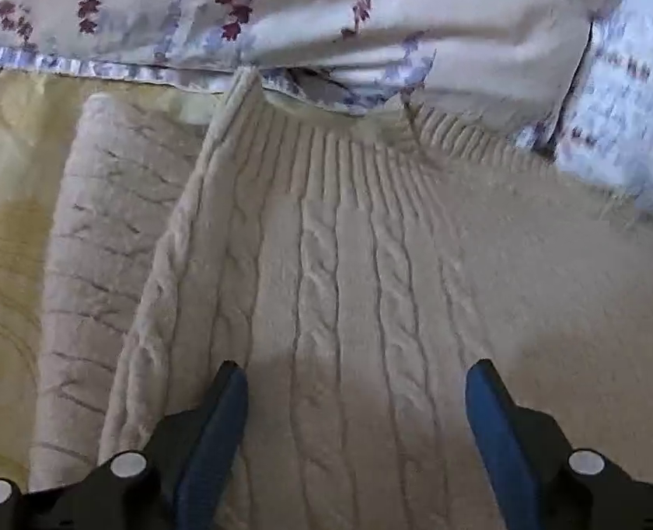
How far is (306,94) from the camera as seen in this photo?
236mm

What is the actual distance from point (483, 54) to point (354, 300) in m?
0.160

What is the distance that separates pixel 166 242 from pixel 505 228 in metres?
0.165

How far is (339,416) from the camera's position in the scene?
0.413 feet

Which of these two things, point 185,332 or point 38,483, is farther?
point 185,332

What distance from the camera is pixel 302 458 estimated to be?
11.5 centimetres

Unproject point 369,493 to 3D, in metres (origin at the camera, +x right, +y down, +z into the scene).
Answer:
(0.011, 0.060, 0.114)

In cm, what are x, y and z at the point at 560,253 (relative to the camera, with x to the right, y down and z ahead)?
(12.4, -0.6, 23.2)

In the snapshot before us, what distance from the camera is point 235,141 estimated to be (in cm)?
17.2

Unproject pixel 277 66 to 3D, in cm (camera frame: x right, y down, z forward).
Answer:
(-2.5, -9.6, 21.7)

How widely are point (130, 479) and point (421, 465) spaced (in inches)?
3.22

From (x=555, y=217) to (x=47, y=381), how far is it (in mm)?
270

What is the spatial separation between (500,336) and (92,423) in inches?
5.53

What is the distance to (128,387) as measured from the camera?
4.21 inches

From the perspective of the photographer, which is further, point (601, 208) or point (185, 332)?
point (601, 208)

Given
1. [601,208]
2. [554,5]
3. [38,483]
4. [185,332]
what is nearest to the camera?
[38,483]

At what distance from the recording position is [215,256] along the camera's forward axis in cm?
14.4

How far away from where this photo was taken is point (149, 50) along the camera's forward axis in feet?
0.635

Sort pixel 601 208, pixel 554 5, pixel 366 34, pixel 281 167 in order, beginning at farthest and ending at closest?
pixel 601 208
pixel 554 5
pixel 366 34
pixel 281 167

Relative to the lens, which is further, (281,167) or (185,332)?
(281,167)

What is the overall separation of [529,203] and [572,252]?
4.1 centimetres

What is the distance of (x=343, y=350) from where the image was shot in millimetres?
141

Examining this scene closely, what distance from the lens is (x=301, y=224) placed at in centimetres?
17.0
